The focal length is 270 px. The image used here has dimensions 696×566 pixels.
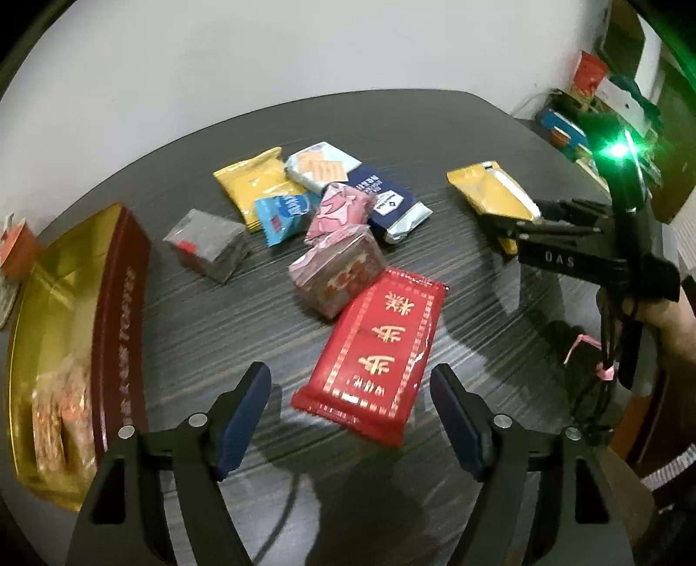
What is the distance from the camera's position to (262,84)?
0.306 meters

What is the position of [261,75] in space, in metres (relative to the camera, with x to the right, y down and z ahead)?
(-0.134, -0.334, 0.292)

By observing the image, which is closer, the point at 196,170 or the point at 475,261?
the point at 475,261

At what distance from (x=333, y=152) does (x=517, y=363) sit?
21.8 cm

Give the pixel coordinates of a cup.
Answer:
[15, 244]

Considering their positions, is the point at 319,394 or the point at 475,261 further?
the point at 475,261

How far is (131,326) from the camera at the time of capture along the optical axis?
0.142 meters

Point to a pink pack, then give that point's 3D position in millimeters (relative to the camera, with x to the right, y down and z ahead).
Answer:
(342,209), at (-4, -52, 159)

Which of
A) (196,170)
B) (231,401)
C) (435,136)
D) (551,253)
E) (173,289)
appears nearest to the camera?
(231,401)

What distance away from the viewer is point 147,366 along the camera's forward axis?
14.1 centimetres

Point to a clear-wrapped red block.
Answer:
(337, 274)

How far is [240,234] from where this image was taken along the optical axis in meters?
0.165

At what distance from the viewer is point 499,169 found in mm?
223

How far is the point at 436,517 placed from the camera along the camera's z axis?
0.104 metres

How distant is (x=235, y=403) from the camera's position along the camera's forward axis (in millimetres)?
80

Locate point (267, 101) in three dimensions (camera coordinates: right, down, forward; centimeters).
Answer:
(-13.1, -30.9, 33.6)

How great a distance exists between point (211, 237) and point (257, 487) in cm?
15.6

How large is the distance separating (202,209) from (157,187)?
0.337 ft

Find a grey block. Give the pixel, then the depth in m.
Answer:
(209, 248), 0.157 m

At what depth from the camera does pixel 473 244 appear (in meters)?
0.202

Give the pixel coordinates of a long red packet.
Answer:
[383, 344]

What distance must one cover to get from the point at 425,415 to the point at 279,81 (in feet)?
1.527

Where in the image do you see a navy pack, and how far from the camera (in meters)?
[392,205], 0.190 meters
